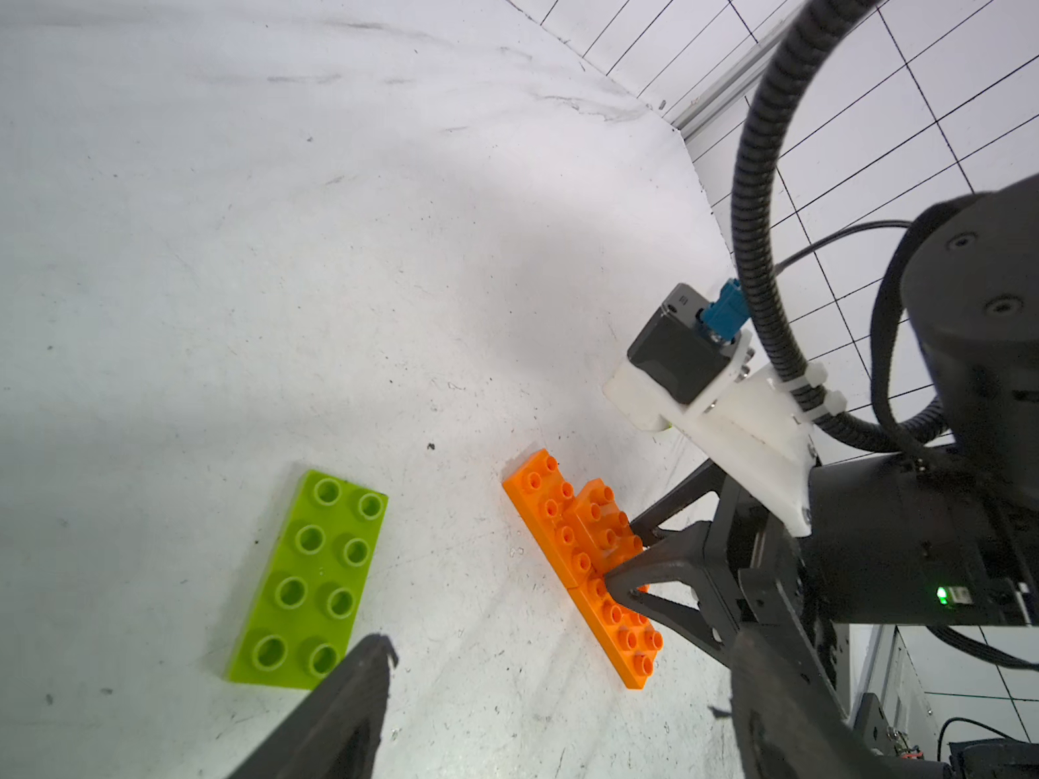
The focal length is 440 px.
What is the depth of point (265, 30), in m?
0.224
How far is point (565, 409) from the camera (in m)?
0.283
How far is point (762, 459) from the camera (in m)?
0.160
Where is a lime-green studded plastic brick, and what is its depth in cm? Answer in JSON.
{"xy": [294, 642], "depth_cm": 14.0}
